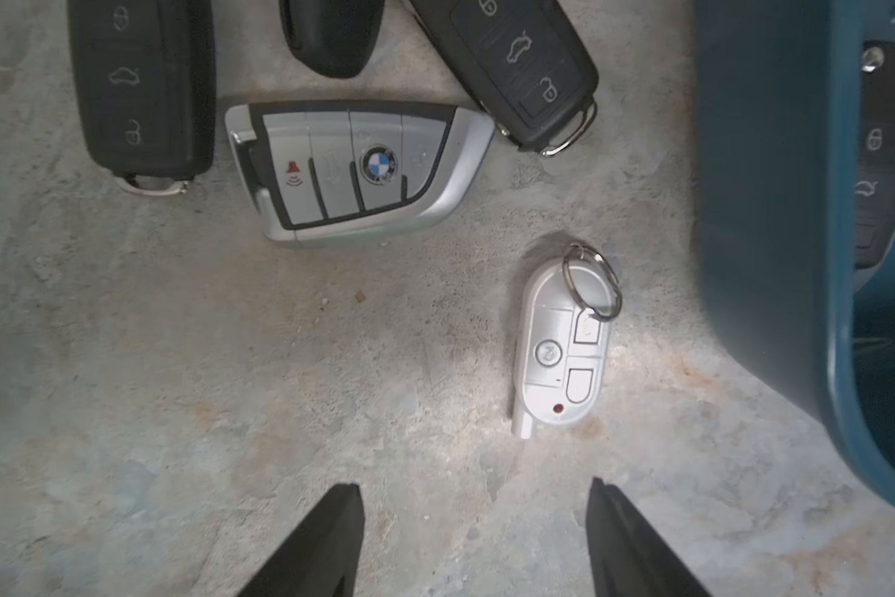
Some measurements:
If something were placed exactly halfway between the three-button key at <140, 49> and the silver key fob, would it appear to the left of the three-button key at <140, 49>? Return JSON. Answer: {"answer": "no"}
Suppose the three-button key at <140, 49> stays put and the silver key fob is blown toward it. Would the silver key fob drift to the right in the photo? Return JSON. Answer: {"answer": "no"}
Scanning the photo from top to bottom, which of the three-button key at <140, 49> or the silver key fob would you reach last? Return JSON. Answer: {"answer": "the silver key fob"}
